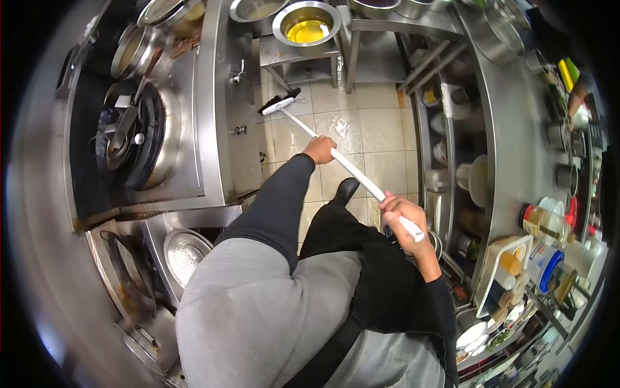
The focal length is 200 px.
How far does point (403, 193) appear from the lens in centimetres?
129.8

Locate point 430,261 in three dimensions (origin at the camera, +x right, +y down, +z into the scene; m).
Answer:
(0.240, 0.130, 0.336)

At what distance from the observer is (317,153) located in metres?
0.56

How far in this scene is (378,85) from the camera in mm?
1184

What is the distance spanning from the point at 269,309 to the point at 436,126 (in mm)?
1261

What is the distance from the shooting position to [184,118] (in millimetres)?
628

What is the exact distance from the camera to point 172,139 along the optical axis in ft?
2.04

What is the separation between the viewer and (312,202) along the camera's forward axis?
1380mm

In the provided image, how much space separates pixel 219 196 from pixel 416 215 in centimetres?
56.3

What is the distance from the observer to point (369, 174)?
4.352 ft

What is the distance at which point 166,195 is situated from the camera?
70.7 cm

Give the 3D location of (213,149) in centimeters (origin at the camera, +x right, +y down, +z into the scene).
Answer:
(-31.6, -15.2, 57.8)

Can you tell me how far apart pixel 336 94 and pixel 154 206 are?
1.27 metres

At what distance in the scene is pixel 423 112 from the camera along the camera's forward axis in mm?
1034

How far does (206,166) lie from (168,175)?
26.8 centimetres

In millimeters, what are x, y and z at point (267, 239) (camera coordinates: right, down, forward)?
(-47, 45, 207)

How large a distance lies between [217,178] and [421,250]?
0.60 m
